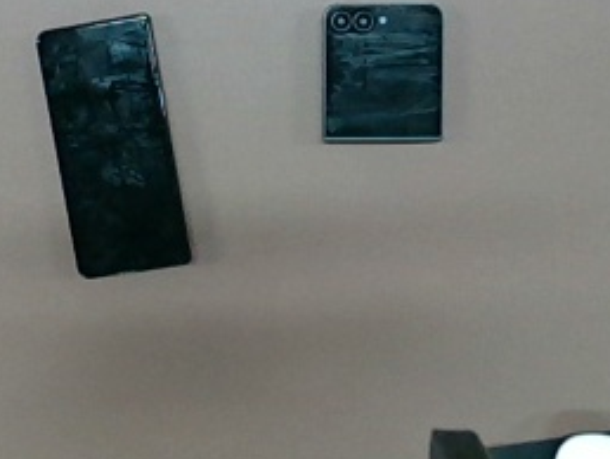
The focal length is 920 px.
Query: How far away does pixel (91, 315) sit from the point where this was shot? (Unit: cm) A rough figure will do. Number only.
Result: 59
Query: what depth is pixel (109, 136) at
(Unit: cm) A rough figure will do. Number only.
Result: 55
Query: Pixel (133, 147) is how far from the camera? (Unit: cm) A rough figure will do. Number only.
Result: 56
Query: Are the camera and pixel (117, 162) separated by more than 30 centimeters? Reply YES or NO.
Result: YES
Query: i need the depth for pixel (242, 263)
(Unit: cm) A rough figure will do. Number only.
Result: 59
